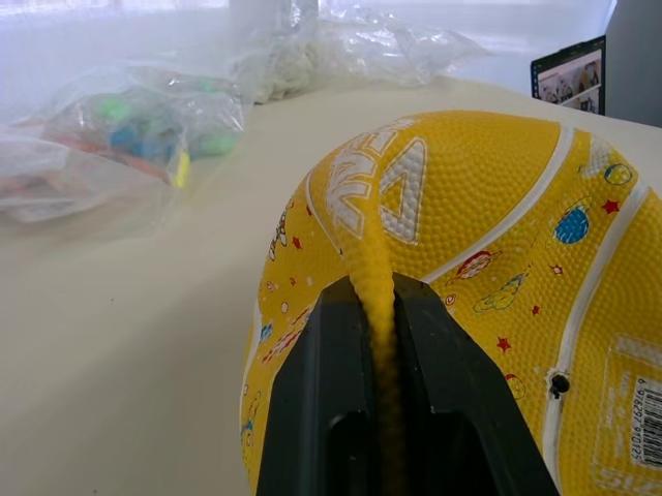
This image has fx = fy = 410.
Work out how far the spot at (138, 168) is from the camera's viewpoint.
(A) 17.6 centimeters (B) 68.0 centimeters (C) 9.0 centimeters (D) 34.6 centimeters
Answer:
D
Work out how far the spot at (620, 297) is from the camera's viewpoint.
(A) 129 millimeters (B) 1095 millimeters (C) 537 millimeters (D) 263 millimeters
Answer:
A
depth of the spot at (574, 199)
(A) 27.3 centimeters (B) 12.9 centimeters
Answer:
B
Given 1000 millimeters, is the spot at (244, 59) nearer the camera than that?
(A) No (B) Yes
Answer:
B
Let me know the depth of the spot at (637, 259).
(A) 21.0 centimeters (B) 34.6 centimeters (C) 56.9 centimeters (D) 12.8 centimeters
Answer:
D
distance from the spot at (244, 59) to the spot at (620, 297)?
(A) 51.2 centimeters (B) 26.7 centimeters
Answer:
A
